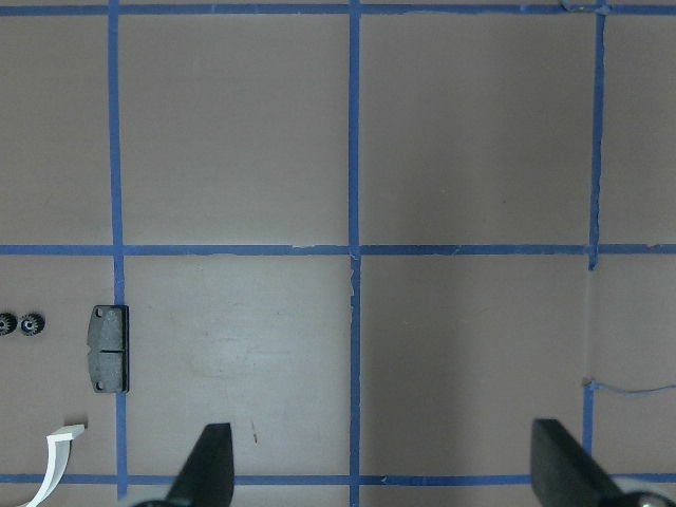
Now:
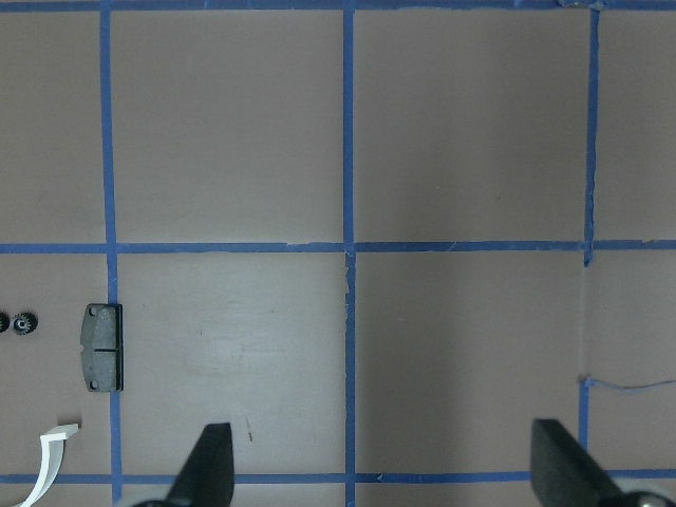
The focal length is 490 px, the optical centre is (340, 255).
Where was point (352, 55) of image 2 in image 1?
[358, 59]
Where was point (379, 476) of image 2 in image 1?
[383, 479]
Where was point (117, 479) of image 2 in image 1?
[123, 479]
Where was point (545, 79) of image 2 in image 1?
[551, 83]
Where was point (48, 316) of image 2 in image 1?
[55, 317]
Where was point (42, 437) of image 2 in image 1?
[49, 438]
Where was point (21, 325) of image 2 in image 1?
[28, 326]
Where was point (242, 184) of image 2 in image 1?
[248, 187]
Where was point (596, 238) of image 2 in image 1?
[601, 242]
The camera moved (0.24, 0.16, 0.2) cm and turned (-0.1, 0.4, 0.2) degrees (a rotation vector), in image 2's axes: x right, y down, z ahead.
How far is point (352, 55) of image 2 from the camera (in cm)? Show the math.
Match in image 1: (358, 59)
Lens distortion: small
With the camera's turn undone = (358, 59) rotated by (0.1, -0.4, -0.2) degrees = (354, 58)
Disparity in y = 58 - 55 = 3 px, too small to triangulate
Estimated depth: about 48.6 cm
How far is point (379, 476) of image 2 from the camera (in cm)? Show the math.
Match in image 1: (383, 479)
Lens distortion: small
With the camera's turn undone = (383, 479) rotated by (0.1, -0.4, -0.2) degrees = (380, 478)
Disparity in y = 478 - 476 = 2 px, too small to triangulate
Estimated depth: about 50.9 cm
